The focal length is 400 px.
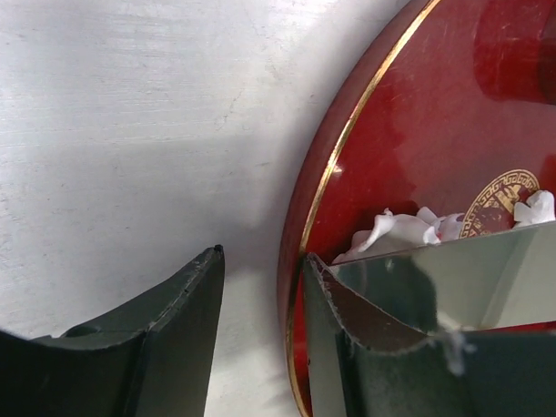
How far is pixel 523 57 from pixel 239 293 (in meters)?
0.169

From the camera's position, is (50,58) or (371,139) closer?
(50,58)

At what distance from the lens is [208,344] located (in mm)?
121

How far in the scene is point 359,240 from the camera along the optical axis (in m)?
0.172

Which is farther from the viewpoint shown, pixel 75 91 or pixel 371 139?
pixel 371 139

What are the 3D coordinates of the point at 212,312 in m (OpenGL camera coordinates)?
(-0.021, -0.034, -0.127)

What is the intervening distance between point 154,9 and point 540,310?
0.167 m

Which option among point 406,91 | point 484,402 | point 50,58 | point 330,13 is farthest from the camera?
point 406,91

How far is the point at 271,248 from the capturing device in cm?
16.2

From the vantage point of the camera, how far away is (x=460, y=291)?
0.495 feet

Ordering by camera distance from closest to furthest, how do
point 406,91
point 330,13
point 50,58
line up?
point 50,58
point 330,13
point 406,91

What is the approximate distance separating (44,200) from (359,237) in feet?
0.394

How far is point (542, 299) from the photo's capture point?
145mm

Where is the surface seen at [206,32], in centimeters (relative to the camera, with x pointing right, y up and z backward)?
(-2.2, 5.4, -12.1)

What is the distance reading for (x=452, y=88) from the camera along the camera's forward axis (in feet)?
0.557

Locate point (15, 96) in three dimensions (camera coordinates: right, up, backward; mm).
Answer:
(-70, 30, -104)

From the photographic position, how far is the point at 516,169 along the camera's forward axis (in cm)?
21.4

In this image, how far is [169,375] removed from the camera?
0.259 feet

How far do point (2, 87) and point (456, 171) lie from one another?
0.183 metres

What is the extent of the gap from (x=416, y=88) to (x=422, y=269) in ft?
0.238

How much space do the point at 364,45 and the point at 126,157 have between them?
0.095 meters

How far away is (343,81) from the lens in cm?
15.0
